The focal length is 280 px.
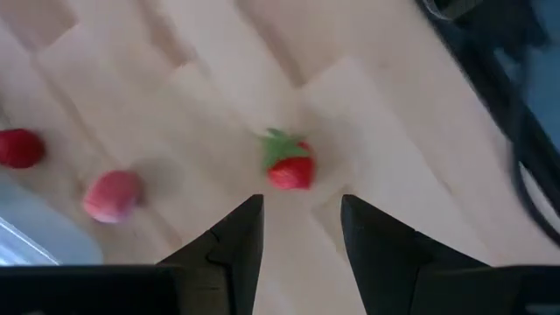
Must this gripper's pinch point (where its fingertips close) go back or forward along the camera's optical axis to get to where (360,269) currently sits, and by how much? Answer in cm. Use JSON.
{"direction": "back", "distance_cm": 2.1}

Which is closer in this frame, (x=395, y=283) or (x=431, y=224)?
(x=395, y=283)

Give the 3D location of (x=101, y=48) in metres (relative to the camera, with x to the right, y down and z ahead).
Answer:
(-0.120, -0.074, 0.185)

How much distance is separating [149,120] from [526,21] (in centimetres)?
25.2

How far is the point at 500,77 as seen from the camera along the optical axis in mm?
181

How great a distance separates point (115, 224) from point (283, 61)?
0.524 feet

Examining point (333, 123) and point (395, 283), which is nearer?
point (395, 283)

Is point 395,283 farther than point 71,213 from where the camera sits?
No

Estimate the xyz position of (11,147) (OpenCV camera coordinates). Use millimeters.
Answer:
(-170, -8, 177)

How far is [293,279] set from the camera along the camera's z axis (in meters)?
0.199

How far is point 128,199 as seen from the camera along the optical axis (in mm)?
184

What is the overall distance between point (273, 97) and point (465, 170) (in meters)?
0.140

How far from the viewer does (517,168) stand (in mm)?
185

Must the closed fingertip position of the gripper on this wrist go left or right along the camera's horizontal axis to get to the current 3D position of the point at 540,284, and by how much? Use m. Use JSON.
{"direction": "right", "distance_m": 0.023}

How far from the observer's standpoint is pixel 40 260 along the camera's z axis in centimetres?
19.5

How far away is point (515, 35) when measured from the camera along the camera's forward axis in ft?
0.585

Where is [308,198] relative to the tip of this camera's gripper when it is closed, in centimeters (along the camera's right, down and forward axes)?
(0.8, 0.7, 8.4)

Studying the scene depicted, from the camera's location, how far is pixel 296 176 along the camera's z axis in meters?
0.168

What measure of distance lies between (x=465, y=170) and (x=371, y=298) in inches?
6.08

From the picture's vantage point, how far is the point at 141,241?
0.639 feet

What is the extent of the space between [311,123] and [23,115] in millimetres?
194

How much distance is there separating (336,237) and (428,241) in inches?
5.16

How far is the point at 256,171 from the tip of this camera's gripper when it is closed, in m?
0.087

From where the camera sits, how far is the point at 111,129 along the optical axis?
0.620 feet

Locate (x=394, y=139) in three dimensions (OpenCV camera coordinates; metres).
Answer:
(0.075, -0.014, 0.190)
